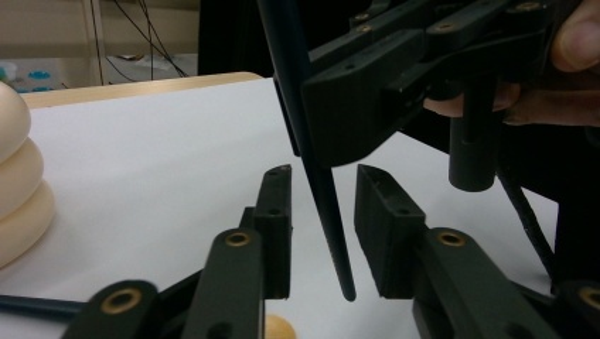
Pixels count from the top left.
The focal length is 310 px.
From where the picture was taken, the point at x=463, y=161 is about 18 cm away.
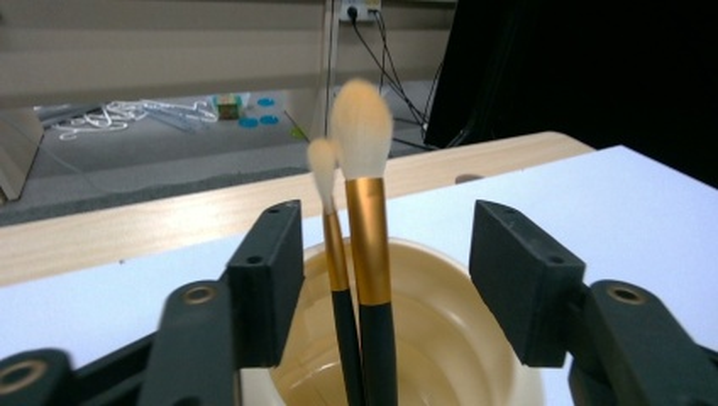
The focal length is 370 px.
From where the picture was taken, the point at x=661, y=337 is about 5 cm away.
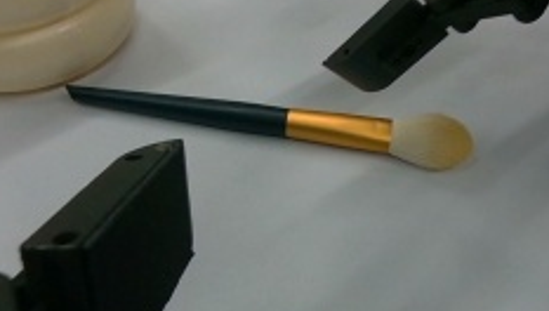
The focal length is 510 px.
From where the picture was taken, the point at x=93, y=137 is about 23 cm away.
